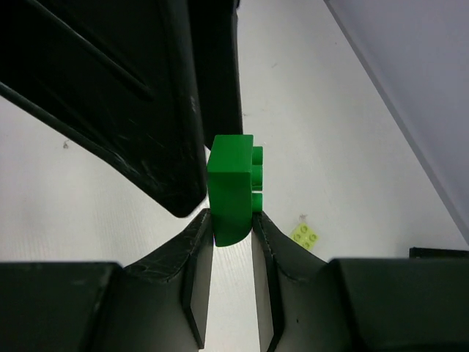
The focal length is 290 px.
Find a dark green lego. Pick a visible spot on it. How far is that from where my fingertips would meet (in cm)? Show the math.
Where the fingertips would meet: at (232, 215), depth ≈ 14.9 cm
Dark green lego: at (235, 160), depth ≈ 12.2 cm
Ahead = object depth - fingertip depth = 12.2 - 14.9 = -2.7 cm
Right of the fingertips ≈ 0.1 cm
Down from the fingertips ≈ -2.7 cm
Straight-line distance = √(ahead² + right² + down²) = √((-2.7)² + 0.1² + (-2.7)²) = 3.8 cm
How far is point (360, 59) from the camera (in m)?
0.592
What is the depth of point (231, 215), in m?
0.130
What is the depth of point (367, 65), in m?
0.587
